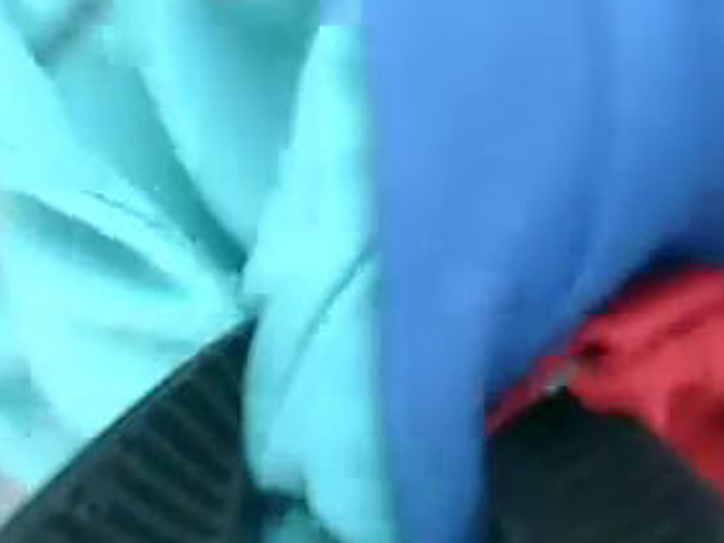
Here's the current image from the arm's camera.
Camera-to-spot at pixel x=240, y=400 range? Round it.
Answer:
12 cm.
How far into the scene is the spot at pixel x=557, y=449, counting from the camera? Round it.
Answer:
11 cm.
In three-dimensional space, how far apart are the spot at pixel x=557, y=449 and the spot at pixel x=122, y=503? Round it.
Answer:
4 cm.
